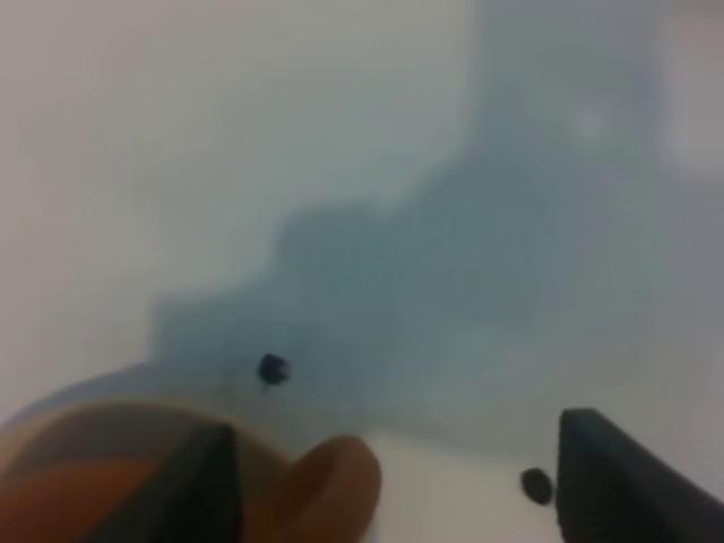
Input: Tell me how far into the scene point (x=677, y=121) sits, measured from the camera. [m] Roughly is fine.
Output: 0.19 m
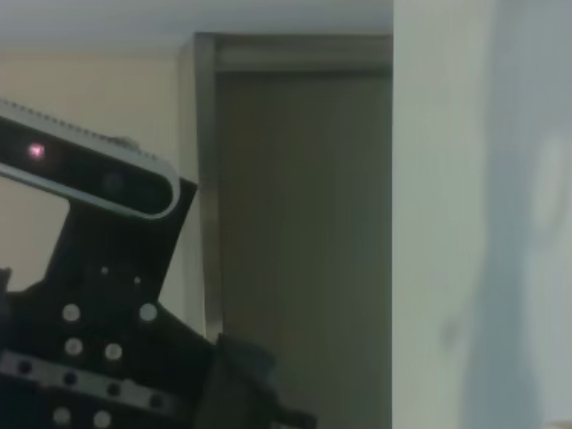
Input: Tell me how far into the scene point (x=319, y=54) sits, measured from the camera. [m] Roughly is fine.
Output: 1.34 m
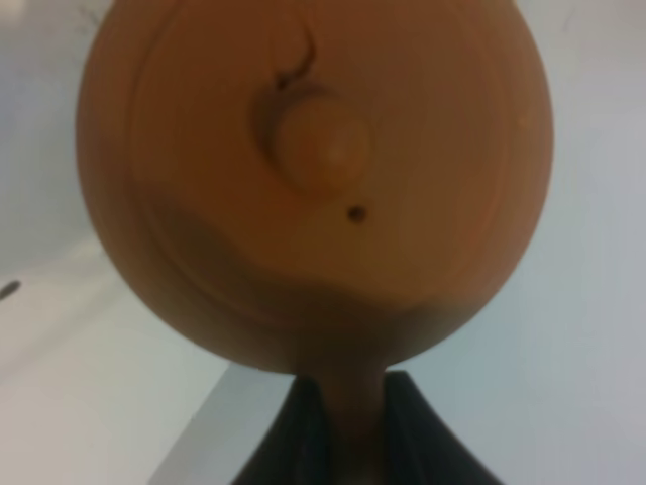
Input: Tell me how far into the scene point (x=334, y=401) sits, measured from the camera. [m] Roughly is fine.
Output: 0.11 m
